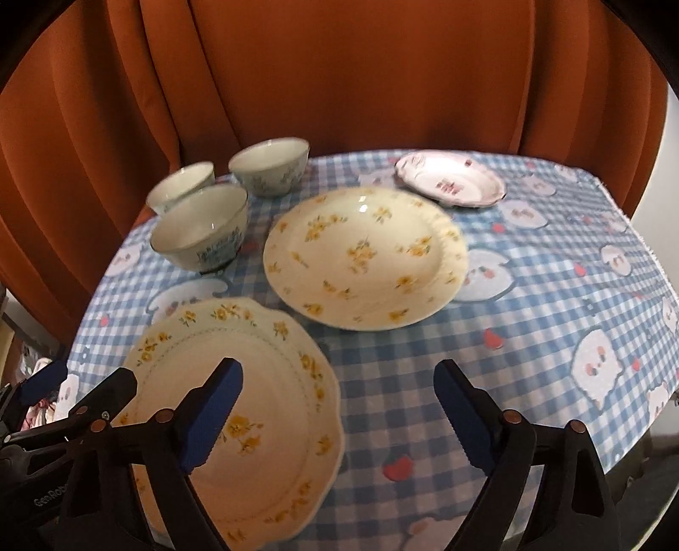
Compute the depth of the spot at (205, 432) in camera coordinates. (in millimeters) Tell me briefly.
From the viewpoint of this photo, the spot at (205, 432) is 73 mm away.
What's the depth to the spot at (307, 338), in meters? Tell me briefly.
Seen from the camera, the spot at (307, 338) lies at a depth of 0.188 m.
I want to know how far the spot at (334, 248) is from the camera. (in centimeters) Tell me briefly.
The camera is separated from the spot at (334, 248) by 28.6 cm.
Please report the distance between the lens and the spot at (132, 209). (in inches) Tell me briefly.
Along the camera's viewing axis, the spot at (132, 209) is 17.2 in out.
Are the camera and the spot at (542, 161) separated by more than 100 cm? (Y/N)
N
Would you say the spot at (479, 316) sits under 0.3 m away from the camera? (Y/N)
Y
